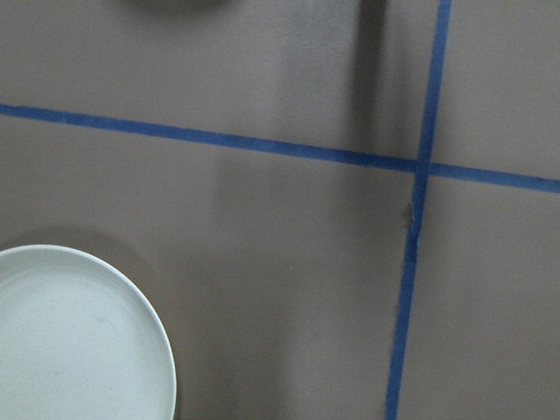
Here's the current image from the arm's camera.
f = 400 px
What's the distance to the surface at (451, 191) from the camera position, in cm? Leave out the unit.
31.1
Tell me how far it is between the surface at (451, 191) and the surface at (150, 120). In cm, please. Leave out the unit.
24.3
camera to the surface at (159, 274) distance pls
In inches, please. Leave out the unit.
12.7
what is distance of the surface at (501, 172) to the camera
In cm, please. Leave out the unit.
30.9
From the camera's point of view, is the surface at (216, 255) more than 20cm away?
Yes.
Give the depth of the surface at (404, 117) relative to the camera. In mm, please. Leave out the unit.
314
